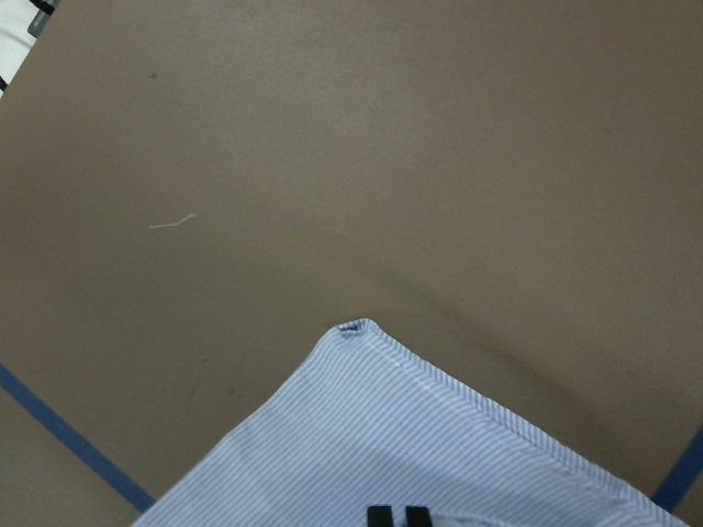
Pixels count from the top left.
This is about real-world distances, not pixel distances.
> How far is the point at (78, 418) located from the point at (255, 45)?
222 millimeters
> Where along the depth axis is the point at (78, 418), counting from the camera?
273 millimeters
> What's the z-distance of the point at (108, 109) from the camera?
285 millimeters
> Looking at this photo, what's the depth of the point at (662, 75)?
233 millimeters
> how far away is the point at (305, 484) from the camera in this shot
236 millimeters
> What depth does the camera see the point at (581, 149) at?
237 millimeters
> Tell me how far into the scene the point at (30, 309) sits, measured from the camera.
284 millimeters
